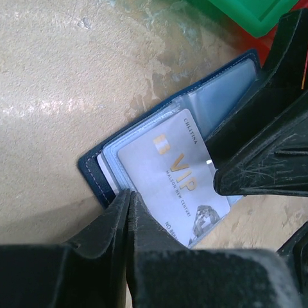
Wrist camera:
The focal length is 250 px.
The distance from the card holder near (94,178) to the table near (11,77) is 6 centimeters.
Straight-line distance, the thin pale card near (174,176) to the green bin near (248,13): 13 centimeters.
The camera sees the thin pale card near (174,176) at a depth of 16 centimeters.
